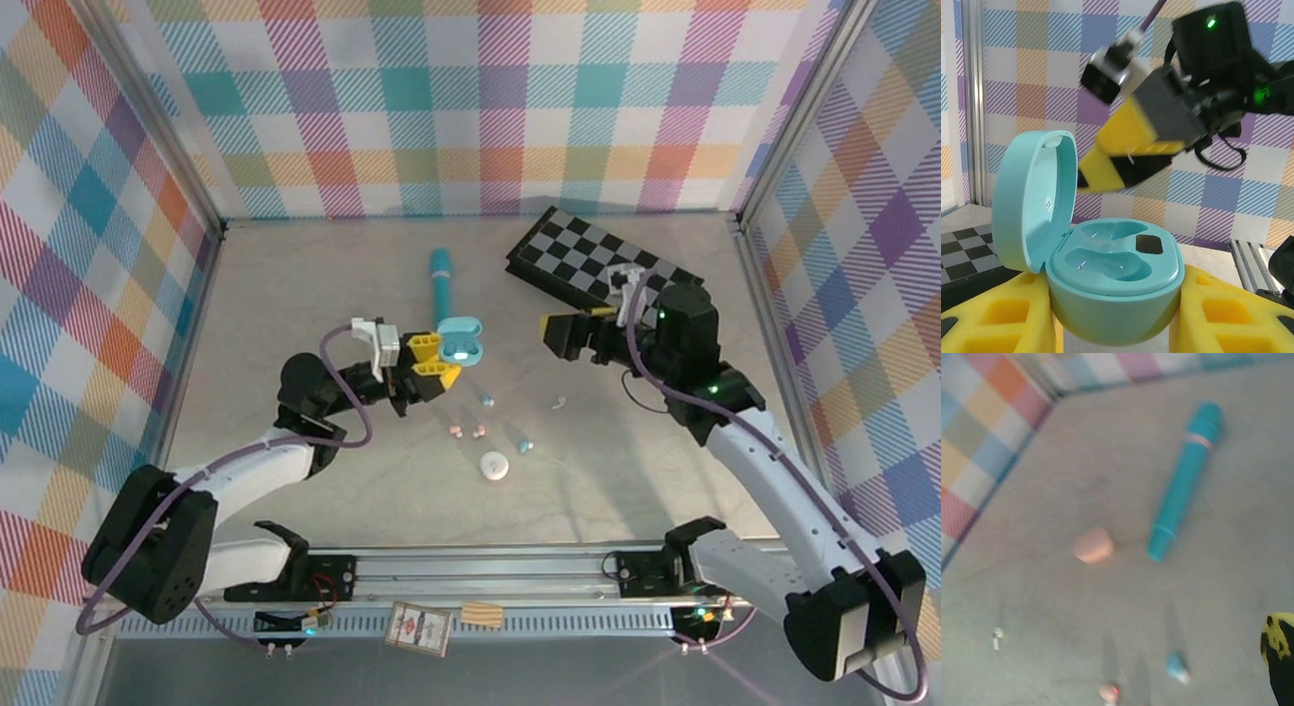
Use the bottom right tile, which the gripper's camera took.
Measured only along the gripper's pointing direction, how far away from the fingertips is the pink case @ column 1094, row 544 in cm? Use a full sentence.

The axial distance from the jaws to the pink case @ column 1094, row 544 is 33.1 cm.

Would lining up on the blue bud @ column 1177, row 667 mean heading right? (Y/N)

Y

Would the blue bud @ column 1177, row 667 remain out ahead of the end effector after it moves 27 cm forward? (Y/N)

N

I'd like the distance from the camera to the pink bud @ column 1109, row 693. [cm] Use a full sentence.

The depth of the pink bud @ column 1109, row 693 is 35.7 cm.

